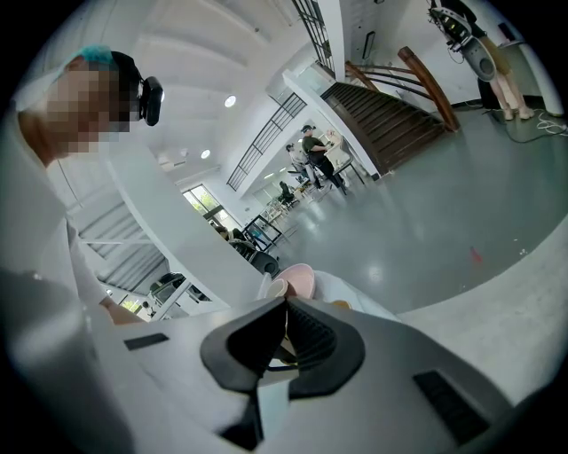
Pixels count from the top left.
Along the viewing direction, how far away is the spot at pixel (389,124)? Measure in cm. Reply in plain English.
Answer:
From the viewpoint of this photo, the spot at pixel (389,124) is 158.7 cm away.
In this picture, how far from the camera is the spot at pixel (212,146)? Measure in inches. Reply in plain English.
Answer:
Measured from the camera, the spot at pixel (212,146) is 196.5 in away.
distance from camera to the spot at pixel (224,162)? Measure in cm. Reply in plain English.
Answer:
Seen from the camera, the spot at pixel (224,162) lies at a depth of 577.2 cm.
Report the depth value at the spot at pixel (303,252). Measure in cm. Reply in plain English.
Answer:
The spot at pixel (303,252) is at a depth of 176.8 cm.
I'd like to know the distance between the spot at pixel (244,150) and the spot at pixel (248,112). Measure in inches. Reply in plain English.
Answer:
In the real scene, the spot at pixel (244,150) and the spot at pixel (248,112) are separated by 64.3 in, point to point.
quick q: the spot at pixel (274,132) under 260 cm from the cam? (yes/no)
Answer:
no
